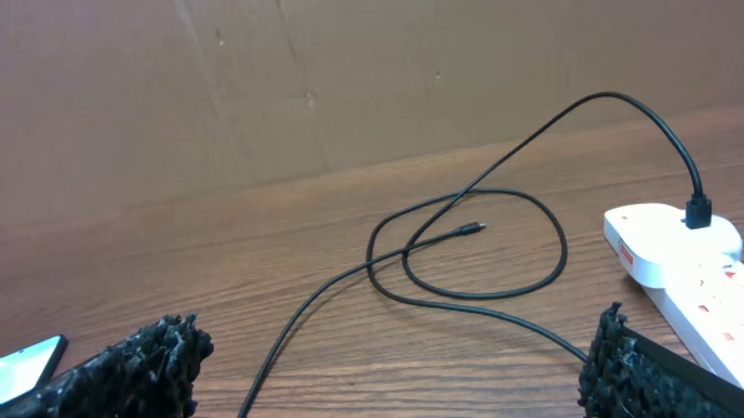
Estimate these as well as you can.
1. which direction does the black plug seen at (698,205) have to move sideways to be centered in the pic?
left
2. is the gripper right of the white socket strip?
no
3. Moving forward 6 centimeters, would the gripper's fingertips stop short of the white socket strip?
yes
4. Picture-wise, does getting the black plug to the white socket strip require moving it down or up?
down
